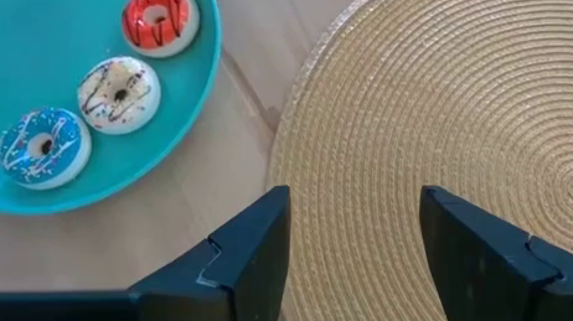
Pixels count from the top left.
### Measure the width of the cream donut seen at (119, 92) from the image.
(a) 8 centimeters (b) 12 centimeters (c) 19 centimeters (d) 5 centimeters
d

